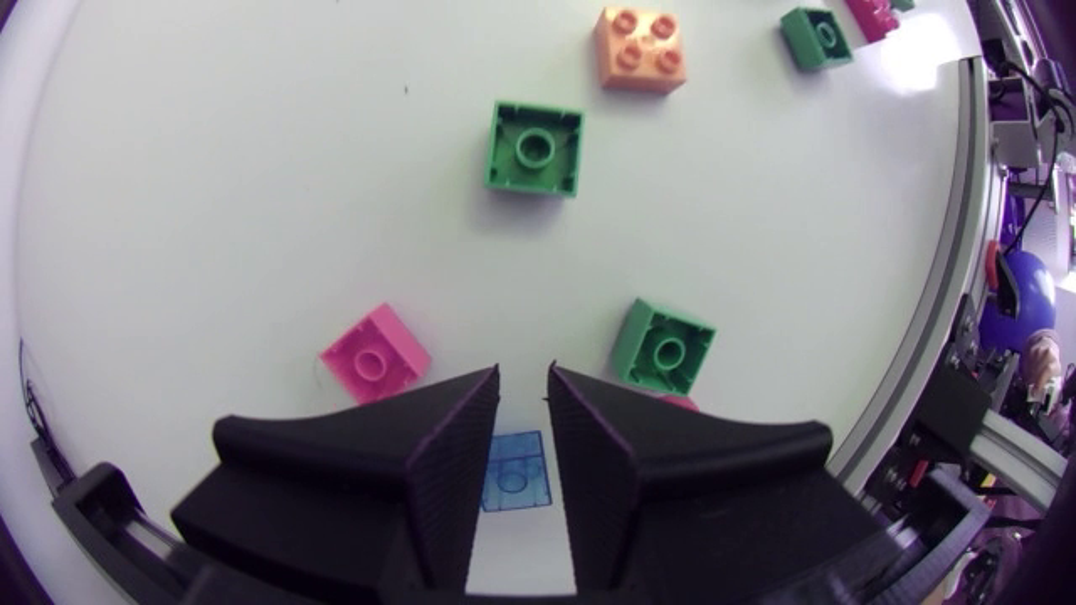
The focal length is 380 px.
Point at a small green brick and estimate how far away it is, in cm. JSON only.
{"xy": [535, 133], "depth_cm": 11.6}
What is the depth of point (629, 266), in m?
0.148
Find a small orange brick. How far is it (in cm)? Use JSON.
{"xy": [636, 34], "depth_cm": 11.5}
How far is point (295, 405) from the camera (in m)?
0.155
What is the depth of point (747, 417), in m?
0.163
